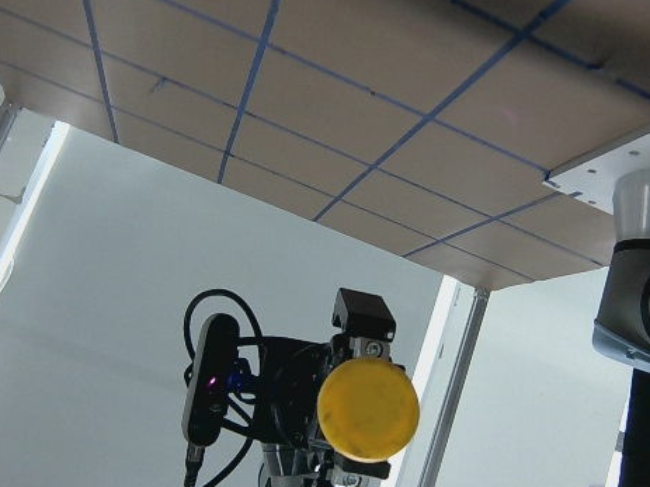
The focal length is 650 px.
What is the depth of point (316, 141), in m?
1.082
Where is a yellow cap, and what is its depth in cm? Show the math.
Position in the image: (368, 406)
Edges: (368, 358), (368, 462)
Apparent size = 462 - 358 = 104 px
Actual size ≈ 4.5 cm
Depth = focal length · actual size / apparent size = 650 · 4.5 / 104 = 28.1 cm
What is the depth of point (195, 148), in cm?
132.5
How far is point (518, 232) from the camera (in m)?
1.194
